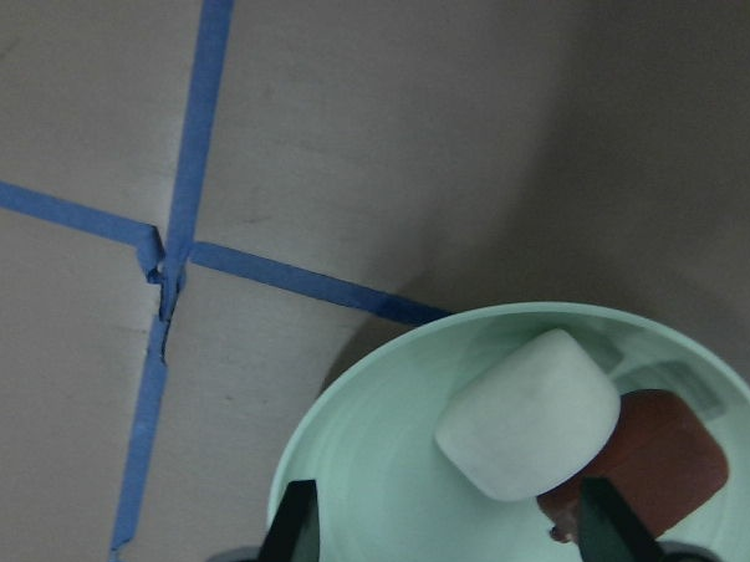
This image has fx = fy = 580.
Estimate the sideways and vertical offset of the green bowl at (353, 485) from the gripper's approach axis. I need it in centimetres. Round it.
3cm left, 3cm down
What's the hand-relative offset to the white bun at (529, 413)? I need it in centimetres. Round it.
3cm right, 2cm up, 3cm forward
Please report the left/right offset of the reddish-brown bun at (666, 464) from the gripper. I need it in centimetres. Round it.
8cm right
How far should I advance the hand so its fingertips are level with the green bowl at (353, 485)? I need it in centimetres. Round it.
around 8cm
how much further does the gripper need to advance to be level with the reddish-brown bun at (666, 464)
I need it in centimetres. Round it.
around 3cm
